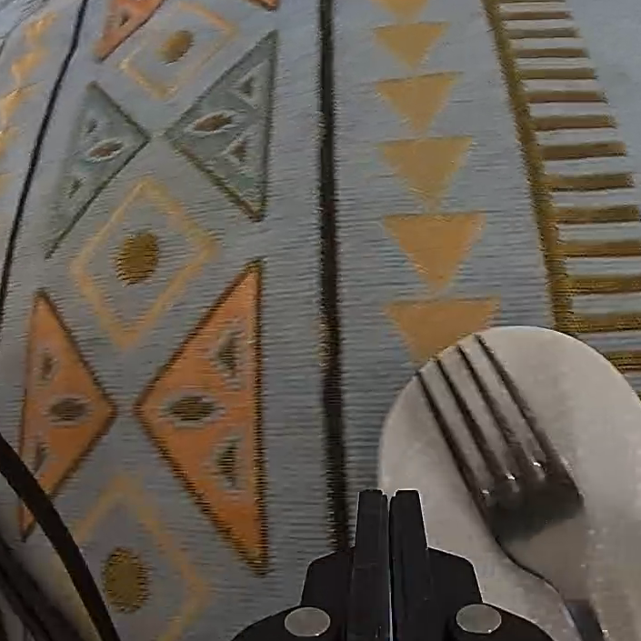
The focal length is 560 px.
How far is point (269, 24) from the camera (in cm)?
18.8
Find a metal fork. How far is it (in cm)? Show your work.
Position in the image: (524, 490)
Endpoints: (490, 529), (573, 479)
Apparent size = sqrt((573 - 490)**2 + (529 - 479)**2) = 97 px
Actual size ~ 2.3 cm
Depth = focal length * actual size / apparent size = 560 * 2.3 / 97 = 13.3 cm
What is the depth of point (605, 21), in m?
0.159
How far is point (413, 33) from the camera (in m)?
0.172
